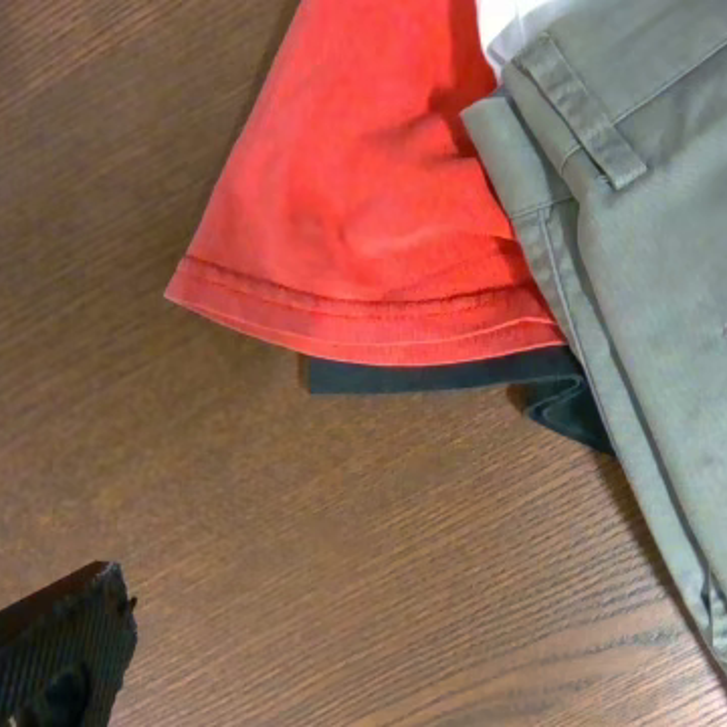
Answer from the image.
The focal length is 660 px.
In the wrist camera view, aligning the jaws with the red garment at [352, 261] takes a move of 1.1 inches left and 0.4 inches up.
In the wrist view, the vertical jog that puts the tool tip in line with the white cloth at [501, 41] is 3.0 inches up.
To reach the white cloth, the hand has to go right.
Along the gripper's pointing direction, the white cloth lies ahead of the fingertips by 6.0 inches.
